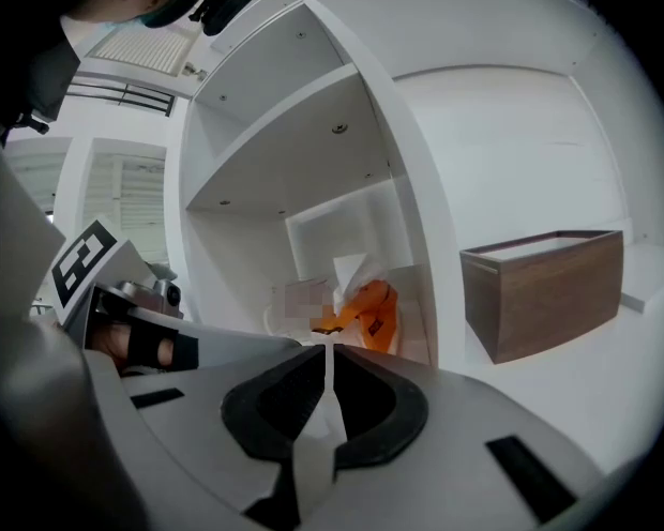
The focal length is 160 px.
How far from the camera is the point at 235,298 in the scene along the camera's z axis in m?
0.228

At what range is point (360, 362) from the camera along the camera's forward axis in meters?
0.082

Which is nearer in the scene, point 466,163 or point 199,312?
point 199,312

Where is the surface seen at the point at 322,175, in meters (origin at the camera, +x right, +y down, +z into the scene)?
(-0.013, -0.127, 0.209)

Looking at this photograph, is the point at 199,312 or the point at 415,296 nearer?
the point at 199,312

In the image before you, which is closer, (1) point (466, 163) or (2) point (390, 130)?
(2) point (390, 130)

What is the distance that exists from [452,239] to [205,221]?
0.932 ft

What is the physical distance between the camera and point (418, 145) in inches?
2.49

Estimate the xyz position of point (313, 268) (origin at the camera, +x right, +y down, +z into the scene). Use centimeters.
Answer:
(-4.5, 0.6, 38.6)

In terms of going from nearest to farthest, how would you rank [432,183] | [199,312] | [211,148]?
1. [432,183]
2. [199,312]
3. [211,148]

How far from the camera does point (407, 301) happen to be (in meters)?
0.281

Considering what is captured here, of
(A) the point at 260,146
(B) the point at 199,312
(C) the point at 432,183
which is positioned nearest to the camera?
(C) the point at 432,183

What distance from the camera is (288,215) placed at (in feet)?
1.162

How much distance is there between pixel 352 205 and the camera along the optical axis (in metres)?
0.326

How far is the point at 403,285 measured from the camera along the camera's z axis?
11.30 inches

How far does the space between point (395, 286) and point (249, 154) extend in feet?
0.977

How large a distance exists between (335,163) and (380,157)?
0.061m

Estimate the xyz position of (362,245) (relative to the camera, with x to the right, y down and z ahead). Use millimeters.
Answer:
(63, -41, 330)

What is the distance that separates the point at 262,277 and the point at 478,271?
317 mm

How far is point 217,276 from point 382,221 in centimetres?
30.2

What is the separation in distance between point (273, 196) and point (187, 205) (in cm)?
12.7

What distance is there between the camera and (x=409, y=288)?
0.282 meters

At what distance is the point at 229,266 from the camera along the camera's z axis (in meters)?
0.230
